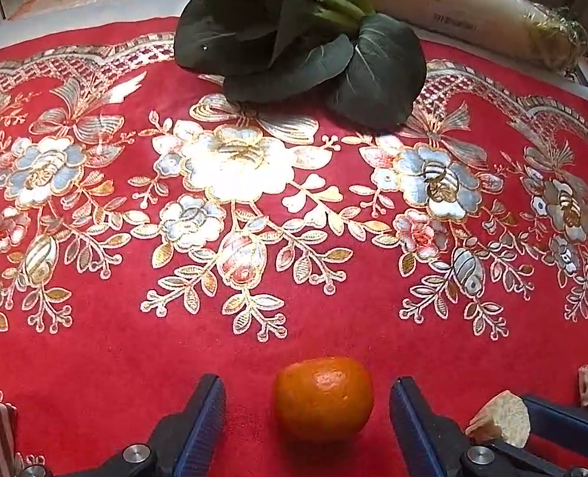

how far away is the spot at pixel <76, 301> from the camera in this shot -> ~13.5cm.
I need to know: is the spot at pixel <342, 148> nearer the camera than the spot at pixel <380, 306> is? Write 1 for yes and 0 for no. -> 0
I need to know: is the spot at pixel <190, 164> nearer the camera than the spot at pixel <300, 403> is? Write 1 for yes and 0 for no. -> 0
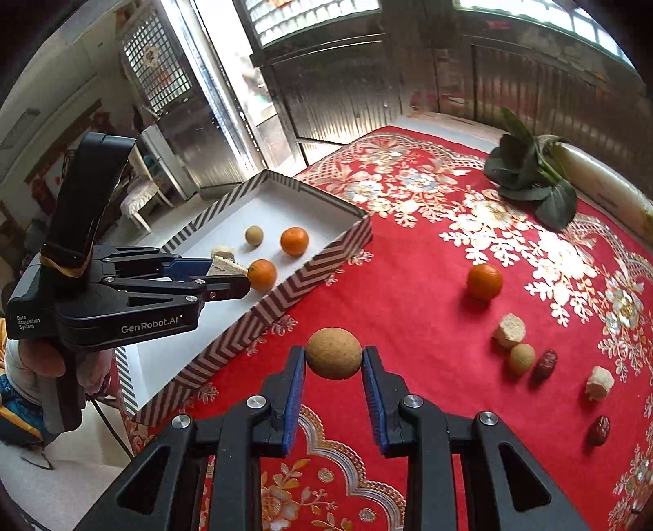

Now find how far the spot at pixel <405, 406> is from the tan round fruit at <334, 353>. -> ~4.5cm.
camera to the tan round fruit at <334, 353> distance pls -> ~11.2cm.
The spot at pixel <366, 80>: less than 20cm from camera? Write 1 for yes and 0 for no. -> 0
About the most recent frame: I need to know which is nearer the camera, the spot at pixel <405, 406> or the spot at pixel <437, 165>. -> The spot at pixel <405, 406>.
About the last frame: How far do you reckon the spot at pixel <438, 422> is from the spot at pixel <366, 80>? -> ~84.1cm.
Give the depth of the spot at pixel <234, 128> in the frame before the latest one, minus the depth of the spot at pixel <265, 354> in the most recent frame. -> -3.4cm.
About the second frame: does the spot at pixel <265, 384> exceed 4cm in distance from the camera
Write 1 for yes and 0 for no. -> 1
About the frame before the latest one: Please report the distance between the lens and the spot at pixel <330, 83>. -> ~20.0cm.
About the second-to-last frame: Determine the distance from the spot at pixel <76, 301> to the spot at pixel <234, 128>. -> ~11.5cm.
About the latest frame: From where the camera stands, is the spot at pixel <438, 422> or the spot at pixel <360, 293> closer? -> The spot at pixel <438, 422>.
